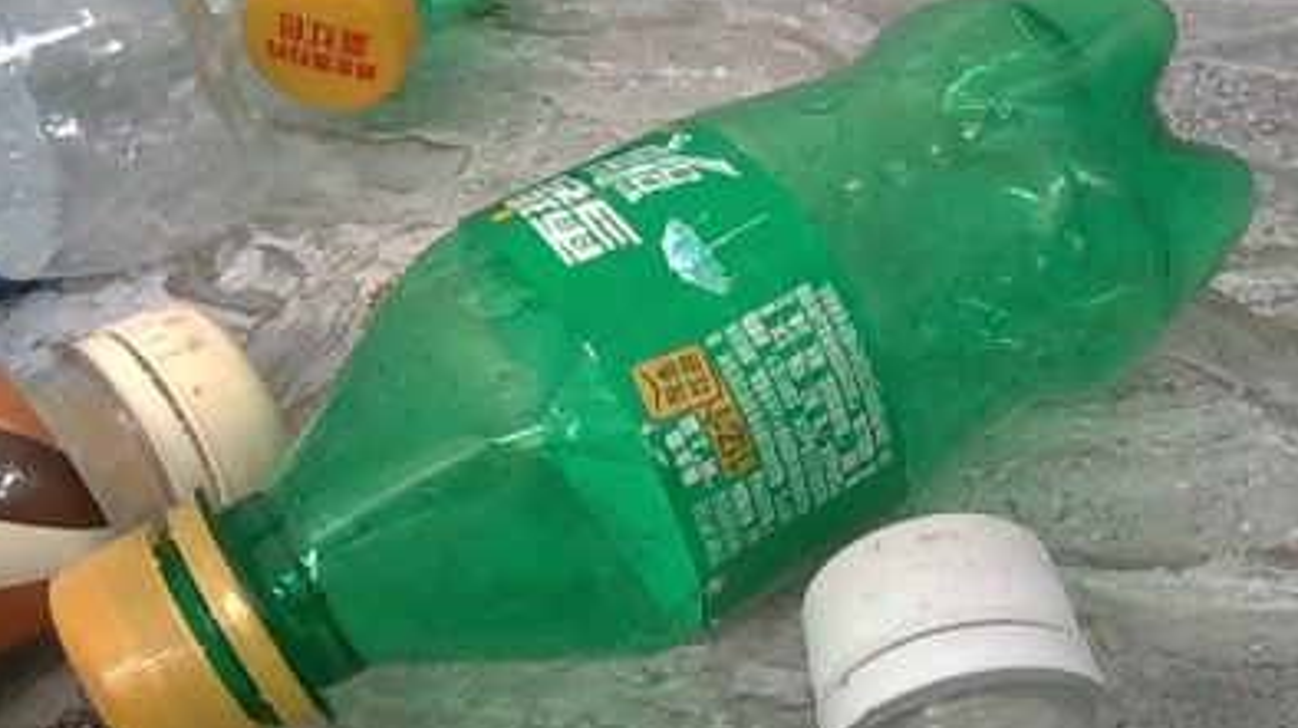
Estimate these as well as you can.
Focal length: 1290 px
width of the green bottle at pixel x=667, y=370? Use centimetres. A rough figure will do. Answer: 6 cm
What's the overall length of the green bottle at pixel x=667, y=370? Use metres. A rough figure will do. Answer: 0.15 m
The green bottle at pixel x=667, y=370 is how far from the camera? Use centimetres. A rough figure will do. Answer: 14 cm
